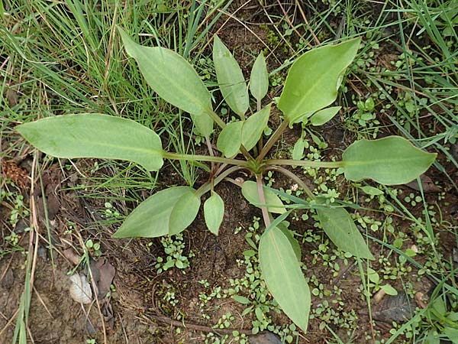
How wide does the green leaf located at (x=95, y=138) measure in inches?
1.4 inches
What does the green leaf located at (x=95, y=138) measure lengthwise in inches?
4.8 inches
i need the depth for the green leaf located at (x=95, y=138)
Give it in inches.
22.7 inches
